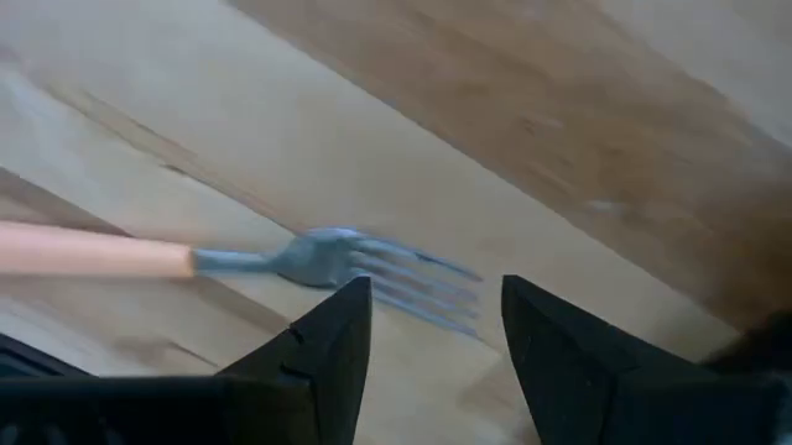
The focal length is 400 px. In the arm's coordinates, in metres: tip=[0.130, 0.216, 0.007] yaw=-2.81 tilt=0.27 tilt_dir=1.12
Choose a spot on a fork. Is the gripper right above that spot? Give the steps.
Fork: at (334, 254)
Going straight down, the gripper lands at: (448, 245)
Gap right in the picture ≈ -0.037 m
Gap up in the picture ≈ -0.007 m
Picture right, in the arm's axes = (cos(yaw), sin(yaw)) = (cos(-2.81), sin(-2.81)) = (-0.946, -0.326)
Picture up, in the arm's axes = (-sin(yaw), cos(yaw)) = (0.326, -0.946)
Move = gap right × picture right + gap up × picture up = -0.037 × (-0.946, -0.326) + (-0.007) × (0.326, -0.946) = (0.033, 0.019) m
Goal = tip + move = (0.130, 0.216) + (0.033, 0.019) = (0.163, 0.235) m
Distance to move = √(0.033² + 0.019²) = 0.038 m
Lined up (within 0.02 m)? 0.038 ≥ 0.02, so no
